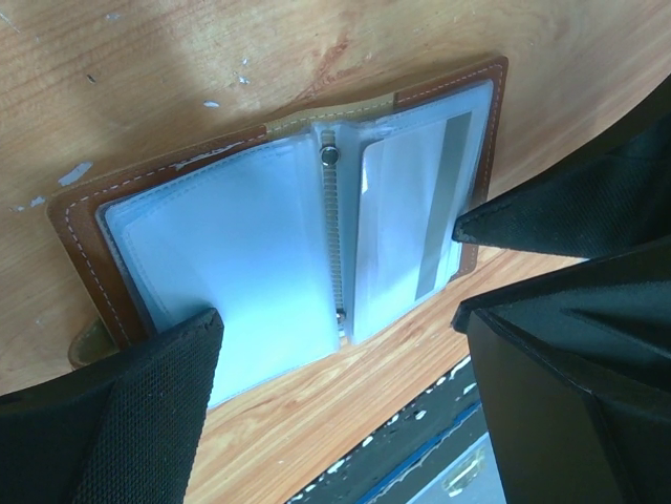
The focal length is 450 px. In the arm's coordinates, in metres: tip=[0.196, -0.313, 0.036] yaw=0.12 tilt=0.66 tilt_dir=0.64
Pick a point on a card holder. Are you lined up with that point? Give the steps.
Card holder: at (285, 228)
Going straight down, the gripper lands at: (314, 285)
Offset right in the image: about -0.010 m
Offset up in the image: about 0.025 m
Image right, in the arm's axes = (cos(yaw), sin(yaw)) = (cos(0.12), sin(0.12)) = (0.993, 0.120)
Image up, in the arm's axes = (-sin(yaw), cos(yaw)) = (-0.120, 0.993)
Move = offset right * image right + offset up * image up = -0.010 * (0.993, 0.120) + 0.025 * (-0.120, 0.993) = (-0.013, 0.024) m
New position = tip + move = (0.196, -0.313) + (-0.013, 0.024) = (0.183, -0.289) m
Distance to move = sqrt((-0.013)^2 + 0.024^2) = 0.027 m
Lined up (within 0.02 m)? 0.027 >= 0.02, so no
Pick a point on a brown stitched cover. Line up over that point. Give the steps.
Brown stitched cover: at (76, 204)
Going straight down, the gripper lands at: (314, 285)
Offset right in the image: about -0.064 m
Offset up in the image: about 0.045 m
Image right, in the arm's axes = (cos(yaw), sin(yaw)) = (cos(0.12), sin(0.12)) = (0.993, 0.120)
Image up, in the arm's axes = (-sin(yaw), cos(yaw)) = (-0.120, 0.993)
Move = offset right * image right + offset up * image up = -0.064 * (0.993, 0.120) + 0.045 * (-0.120, 0.993) = (-0.069, 0.037) m
New position = tip + move = (0.196, -0.313) + (-0.069, 0.037) = (0.127, -0.276) m
Distance to move = sqrt((-0.069)^2 + 0.037^2) = 0.078 m
Lined up already (within 0.02 m)? 0.078 >= 0.02, so no
